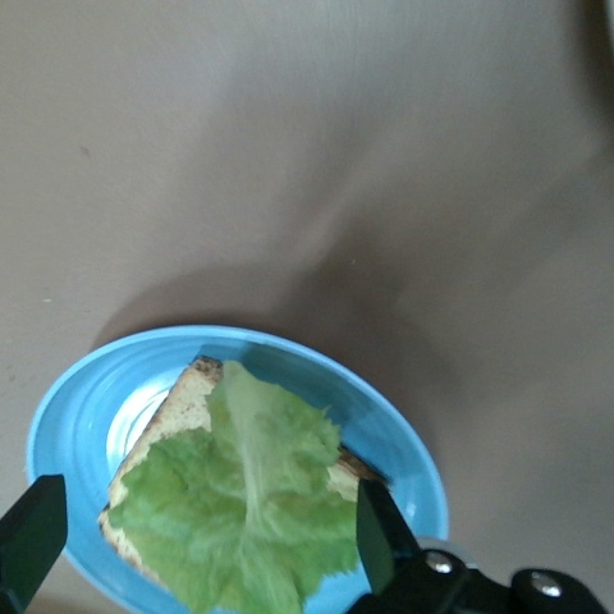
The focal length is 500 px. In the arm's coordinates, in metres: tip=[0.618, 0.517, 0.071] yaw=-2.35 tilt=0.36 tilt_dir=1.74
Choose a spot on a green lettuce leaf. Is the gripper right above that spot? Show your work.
Green lettuce leaf: pixel (229, 511)
Where the gripper would land: (235, 437)
Error right in the picture ≈ -0.001 m
Error up in the picture ≈ -0.029 m
Picture right, in the arm's axes = (cos(yaw), sin(yaw)) = (cos(-2.35), sin(-2.35)) = (-0.703, -0.711)
Picture up, in the arm's axes = (-sin(yaw), cos(yaw)) = (0.711, -0.703)
Move = error right × picture right + error up × picture up = -0.001 × (-0.703, -0.711) + (-0.029) × (0.711, -0.703) = (-0.020, 0.021) m
Target = tip + move = (0.618, 0.517) + (-0.020, 0.021) = (0.598, 0.538) m
Distance to move = √((-0.020)² + 0.021²) = 0.029 m
Lined up (within 0.02 m)? 0.029 ≥ 0.02, so no
